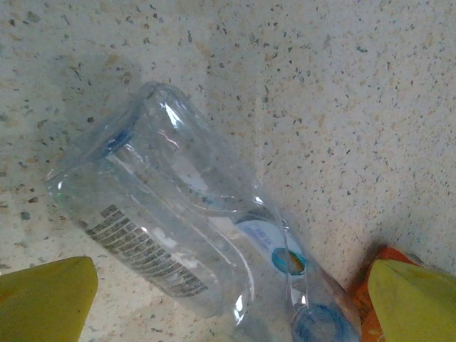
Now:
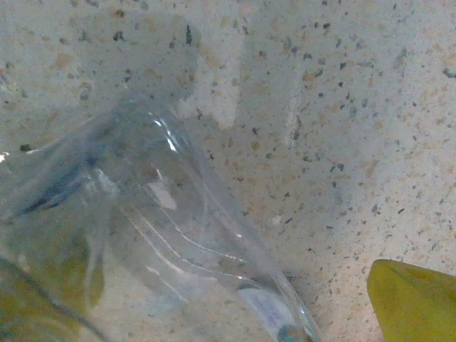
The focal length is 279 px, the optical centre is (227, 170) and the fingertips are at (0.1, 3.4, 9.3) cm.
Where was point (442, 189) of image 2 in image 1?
[374, 133]
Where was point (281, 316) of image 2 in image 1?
[271, 241]
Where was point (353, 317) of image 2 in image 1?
[329, 241]
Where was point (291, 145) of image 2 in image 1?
[263, 106]
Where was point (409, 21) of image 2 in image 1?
[328, 16]
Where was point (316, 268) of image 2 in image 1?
[295, 201]
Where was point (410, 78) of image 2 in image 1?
[336, 54]
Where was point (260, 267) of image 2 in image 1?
[254, 201]
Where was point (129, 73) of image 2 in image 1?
[154, 64]
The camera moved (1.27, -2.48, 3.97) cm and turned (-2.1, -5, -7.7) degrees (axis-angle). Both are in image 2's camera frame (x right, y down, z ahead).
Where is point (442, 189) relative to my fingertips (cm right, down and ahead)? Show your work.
In image 1: (374, 133)
Lens distortion: small
Without the rotation = (374, 133) rotated by (2.1, 5, 7.7) degrees = (412, 143)
Shift in y = 143 - 189 = -46 px
Pixels from centre = 143 - 170 = -27 px
Depth = (focal length * move down - pixels from centre * move ahead) / shift = (279 * (-2.48) - (-27) * 3.97) / (-46) = (-691.92 - (-107.19)) / (-46) = -584.73 / (-46) = 12.7 cm
Right of the camera = (x - centre x) * depth / focal length = (442 - 227) * 12.7 / 279 = 9.8 cm
Down from the camera = (y - centre y) * depth / focal length = (189 - 170) * 12.7 / 279 = 0.9 cm
Offset = (right, down, depth) - fingertips = (9.8, 0.9, 12.7) - (0.1, 3.4, 9.3) = (9.7, -2.5, 3.4) cm
Between the fingers? no
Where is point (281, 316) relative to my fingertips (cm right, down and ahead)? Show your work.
In image 1: (271, 241)
Lens distortion: small
Without the rotation = (271, 241) rotated by (2.1, 5, 7.7) degrees = (286, 238)
Shift in y = 238 - 316 = -78 px
Pixels from centre = 238 - 170 = 68 px
Depth = (focal length * move down - pixels from centre * move ahead) / shift = (279 * (-2.48) - 68 * 3.97) / (-78) = (-691.92 - 269.96) / (-78) = -961.88 / (-78) = 12.3 cm
Right of the camera = (x - centre x) * depth / focal length = (281 - 227) * 12.3 / 279 = 2.4 cm
Down from the camera = (y - centre y) * depth / focal length = (316 - 170) * 12.3 / 279 = 6.4 cm
Offset = (right, down, depth) - fingertips = (2.4, 6.4, 12.3) - (0.1, 3.4, 9.3) = (2.3, 3.0, 3.0) cm
Between the fingers? no
